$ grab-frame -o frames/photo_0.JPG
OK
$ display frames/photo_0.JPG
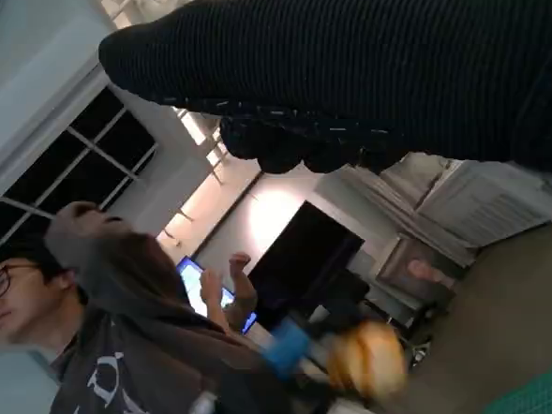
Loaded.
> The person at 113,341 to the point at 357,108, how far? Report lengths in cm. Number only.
58.3
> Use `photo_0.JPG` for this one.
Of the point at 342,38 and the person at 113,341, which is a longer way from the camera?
person at 113,341
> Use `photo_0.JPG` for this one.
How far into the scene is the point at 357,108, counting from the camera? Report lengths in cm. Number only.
6.9
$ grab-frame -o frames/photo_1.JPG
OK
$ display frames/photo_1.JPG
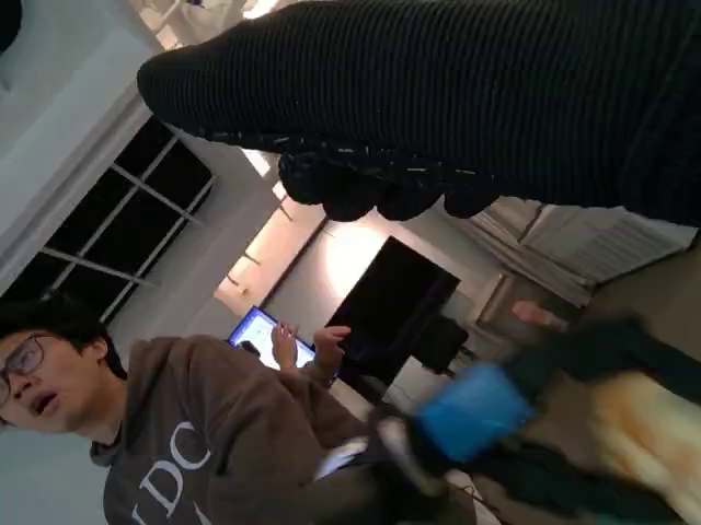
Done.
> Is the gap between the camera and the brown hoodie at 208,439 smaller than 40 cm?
no
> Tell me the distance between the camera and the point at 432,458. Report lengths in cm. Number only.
27.0
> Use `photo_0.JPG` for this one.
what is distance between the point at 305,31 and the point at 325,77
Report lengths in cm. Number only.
0.9
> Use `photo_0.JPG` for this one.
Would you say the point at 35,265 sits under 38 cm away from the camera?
no
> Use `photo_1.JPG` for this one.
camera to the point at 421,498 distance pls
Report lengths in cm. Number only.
27.6
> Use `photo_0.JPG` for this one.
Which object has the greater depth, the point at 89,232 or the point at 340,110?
point at 89,232
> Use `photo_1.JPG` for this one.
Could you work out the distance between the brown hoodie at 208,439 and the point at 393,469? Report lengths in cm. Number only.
38.1
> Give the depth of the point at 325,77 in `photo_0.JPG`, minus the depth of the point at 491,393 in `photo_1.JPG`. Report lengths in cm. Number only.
-18.4
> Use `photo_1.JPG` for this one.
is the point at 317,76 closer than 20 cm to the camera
yes
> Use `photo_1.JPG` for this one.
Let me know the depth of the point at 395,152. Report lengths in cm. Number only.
8.0
